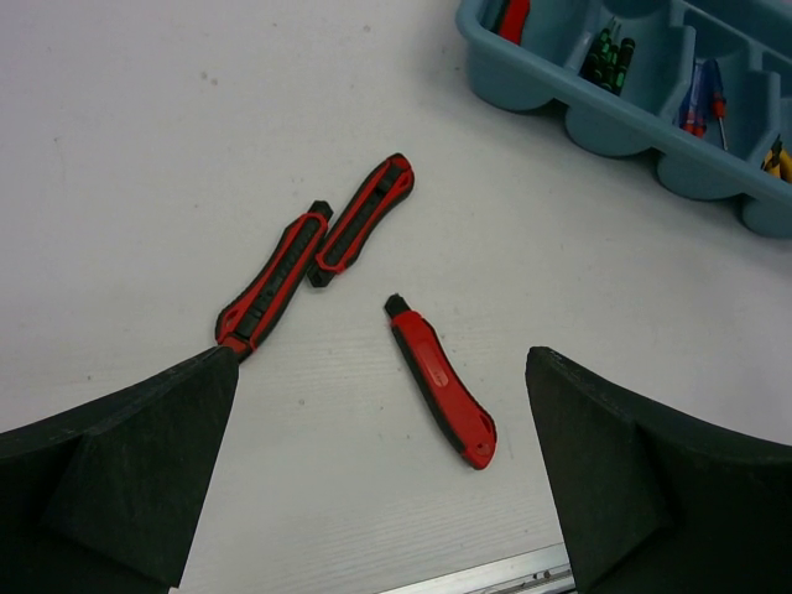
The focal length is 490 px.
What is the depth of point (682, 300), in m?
0.516
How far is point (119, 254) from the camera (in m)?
0.378
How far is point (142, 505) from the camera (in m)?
0.096
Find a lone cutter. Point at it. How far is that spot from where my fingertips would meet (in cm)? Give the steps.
Where the fingertips would meet: pixel (380, 356), depth ≈ 14.9 cm
Lone cutter: pixel (439, 396), depth ≈ 39.0 cm
Ahead = object depth − fingertip depth = 39.0 − 14.9 = 24.1 cm
Right of the fingertips ≈ 3.9 cm
Down from the fingertips ≈ 5.8 cm
Straight-line distance = √(ahead² + right² + down²) = √(24.1² + 3.9² + 5.8²) = 25.1 cm
